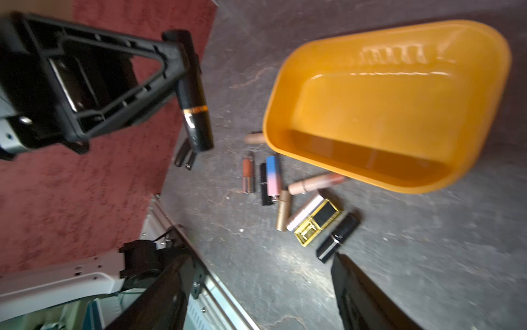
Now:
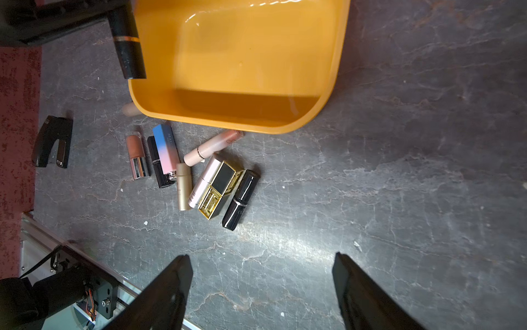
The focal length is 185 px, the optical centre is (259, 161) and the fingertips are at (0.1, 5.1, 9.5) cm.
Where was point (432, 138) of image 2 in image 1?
out of view
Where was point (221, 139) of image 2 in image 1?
[327, 180]
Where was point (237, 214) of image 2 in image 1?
[332, 250]
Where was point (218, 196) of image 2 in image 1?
[316, 228]
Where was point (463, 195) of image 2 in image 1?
out of view
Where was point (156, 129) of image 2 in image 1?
[269, 158]
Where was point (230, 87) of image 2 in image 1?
[342, 136]
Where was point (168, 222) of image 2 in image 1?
[260, 236]
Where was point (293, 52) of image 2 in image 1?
[416, 118]
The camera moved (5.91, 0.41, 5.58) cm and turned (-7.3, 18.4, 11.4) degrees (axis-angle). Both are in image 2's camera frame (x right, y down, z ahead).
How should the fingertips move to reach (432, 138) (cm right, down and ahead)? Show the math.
Same point in image 1: out of view, so can't triangulate
Depth by eye ~ 17.4 cm
Right of the camera ~ 16.3 cm
Down from the camera ~ -2.0 cm
From the fingertips = (right, down, depth) - fingertips = (16.3, -2.0, 17.4) - (0.1, 5.1, 9.5) = (16.2, -7.1, 7.9) cm
Between the fingers? no
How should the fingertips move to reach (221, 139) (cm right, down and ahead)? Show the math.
Same point in image 1: (327, 180)
Lens distortion: small
Corrected for the turn = (327, 180) rotated by (7.3, -18.4, -11.4) degrees = (265, 149)
Parallax in x = 265 - 221 = 44 px
Pixels from centre = 265 - 259 = 6 px
Depth = (focal length * move right - pixels from centre * move ahead) / parallax = (185 * 5.91 - 6 * 5.58) / 44 = (1093.35 - 33.48) / 44 = 1059.87 / 44 = 24.1 cm
Right of the camera ~ -5.0 cm
Down from the camera ~ -2.6 cm
From the fingertips = (right, down, depth) - fingertips = (-5.0, -2.6, 24.1) - (0.1, 5.1, 9.5) = (-5.1, -7.7, 14.6) cm
Between the fingers? no
